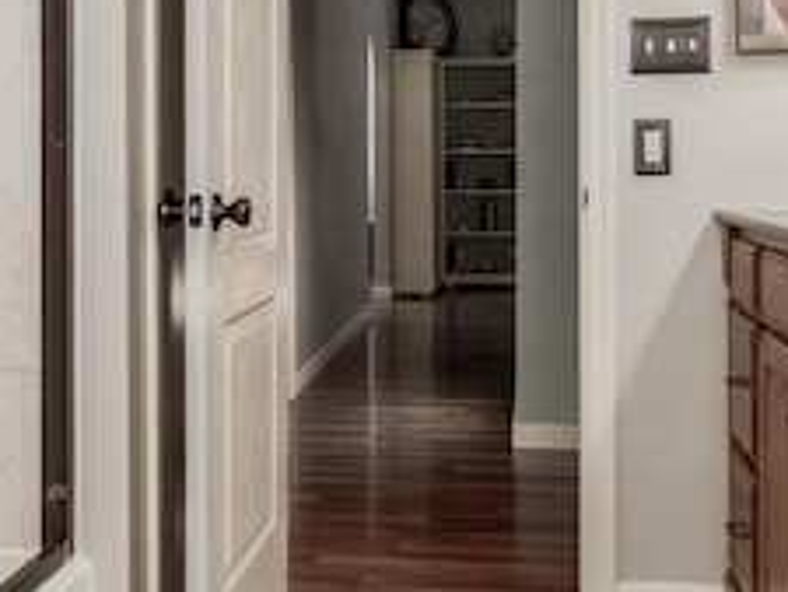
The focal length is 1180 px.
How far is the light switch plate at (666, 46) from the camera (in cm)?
275.6
